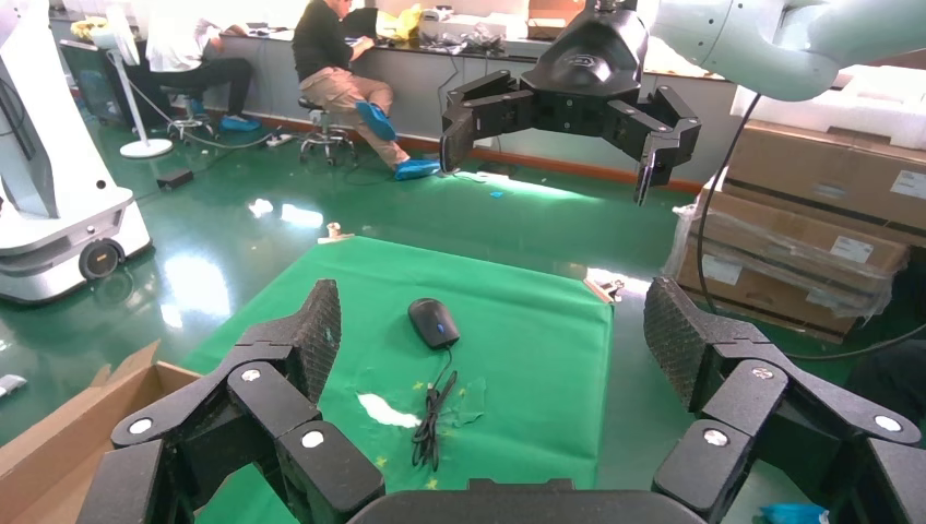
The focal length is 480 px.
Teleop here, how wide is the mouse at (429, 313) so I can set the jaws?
around 2.2 in
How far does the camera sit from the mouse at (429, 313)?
around 28.9 in
